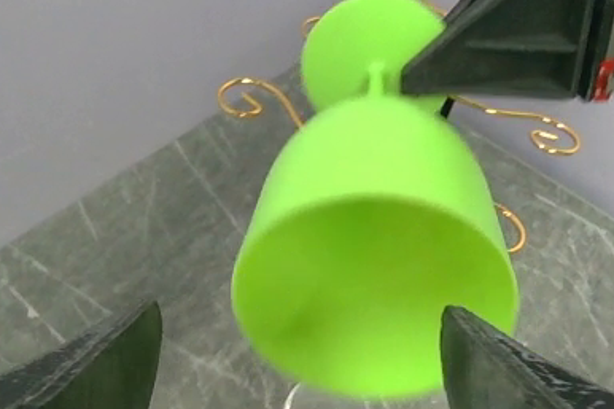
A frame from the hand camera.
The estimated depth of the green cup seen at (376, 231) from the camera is 202 mm.
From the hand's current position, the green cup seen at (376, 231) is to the right.
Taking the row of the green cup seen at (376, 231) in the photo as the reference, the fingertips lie below it.
